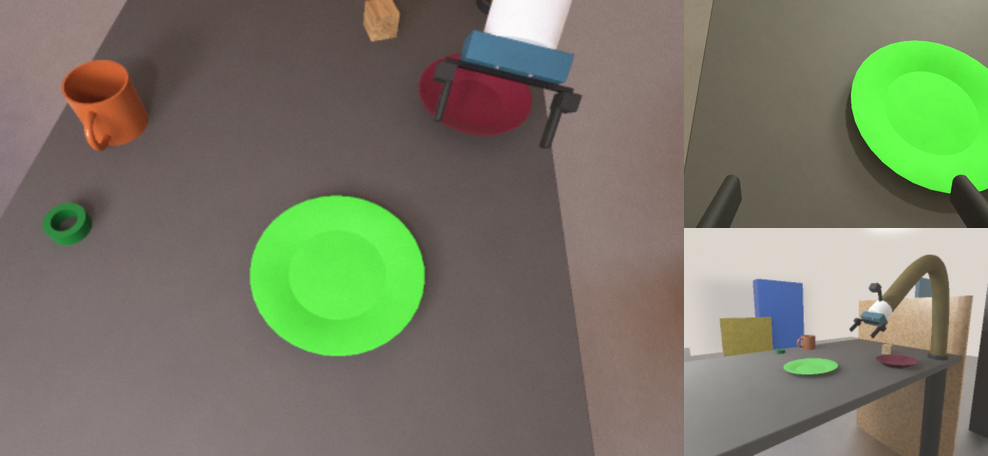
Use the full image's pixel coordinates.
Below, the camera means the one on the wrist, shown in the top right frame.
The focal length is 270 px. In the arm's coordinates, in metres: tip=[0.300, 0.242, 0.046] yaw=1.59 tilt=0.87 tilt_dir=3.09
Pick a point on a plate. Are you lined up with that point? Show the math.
Plate: pixel (930, 114)
Spot straight below the gripper: (824, 223)
Offset right in the image ≈ 0.131 m
Offset up in the image ≈ 0.123 m
Image right, in the arm's axes = (cos(yaw), sin(yaw)) = (cos(1.59), sin(1.59)) = (-0.019, 1.000)
Image up, in the arm's axes = (-sin(yaw), cos(yaw)) = (-1.000, -0.019)
Move = offset right × image right + offset up × image up = 0.131 × (-0.019, 1.000) + 0.123 × (-1.000, -0.019) = (-0.125, 0.129) m
Target = tip + move = (0.300, 0.242) + (-0.125, 0.129) = (0.175, 0.371) m
Length of the move = √((-0.125)² + 0.129²) = 0.180 m
Lined up (within 0.02 m)? 0.180 ≥ 0.02, so no
